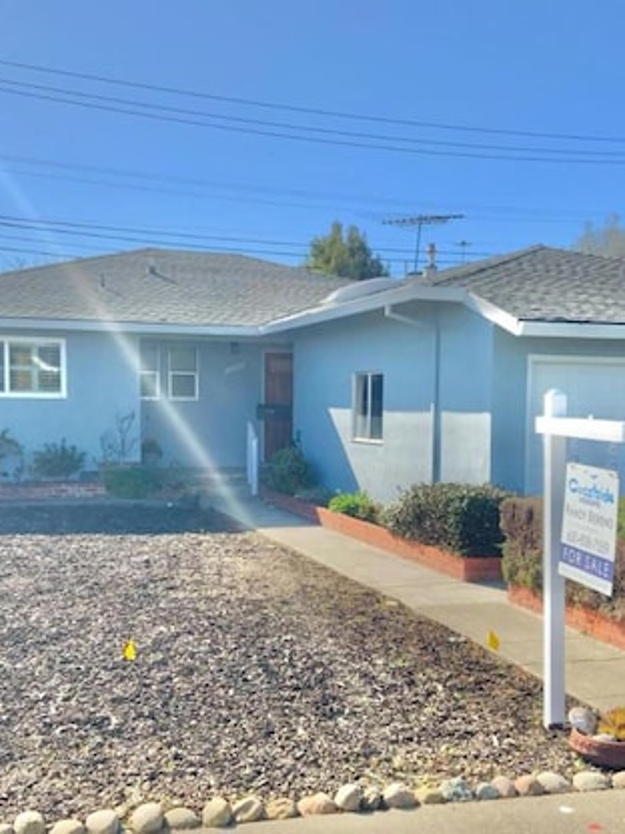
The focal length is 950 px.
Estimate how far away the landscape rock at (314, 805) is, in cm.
427.0
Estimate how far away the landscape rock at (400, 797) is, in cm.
435.2
